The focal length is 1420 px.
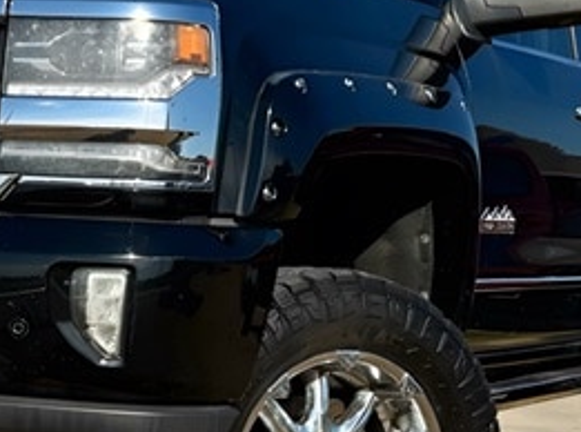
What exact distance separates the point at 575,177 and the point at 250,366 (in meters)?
1.98

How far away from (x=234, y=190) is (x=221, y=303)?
219mm

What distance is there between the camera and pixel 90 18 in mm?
2650

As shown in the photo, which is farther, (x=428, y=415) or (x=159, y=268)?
(x=428, y=415)

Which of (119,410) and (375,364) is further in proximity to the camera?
(375,364)

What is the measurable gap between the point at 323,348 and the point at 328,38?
2.14ft

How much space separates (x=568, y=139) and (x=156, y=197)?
2.06 m

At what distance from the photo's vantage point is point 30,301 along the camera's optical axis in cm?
252

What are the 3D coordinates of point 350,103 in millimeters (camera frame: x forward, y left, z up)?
(3014, -123, 234)

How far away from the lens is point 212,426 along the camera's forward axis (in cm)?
261

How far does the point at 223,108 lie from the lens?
2.69 metres

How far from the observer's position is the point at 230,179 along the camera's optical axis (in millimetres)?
2658

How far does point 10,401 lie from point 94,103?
1.87ft

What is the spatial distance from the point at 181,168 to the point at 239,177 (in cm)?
12

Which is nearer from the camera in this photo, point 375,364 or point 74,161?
point 74,161

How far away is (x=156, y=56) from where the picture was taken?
2.65 m

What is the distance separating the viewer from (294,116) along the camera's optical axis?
283cm

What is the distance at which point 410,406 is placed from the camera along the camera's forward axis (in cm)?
321

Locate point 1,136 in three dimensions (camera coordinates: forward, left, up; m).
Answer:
(2.60, 0.53, 0.15)

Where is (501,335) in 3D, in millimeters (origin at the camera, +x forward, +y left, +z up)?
(4216, -612, -348)

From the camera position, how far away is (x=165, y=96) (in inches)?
104
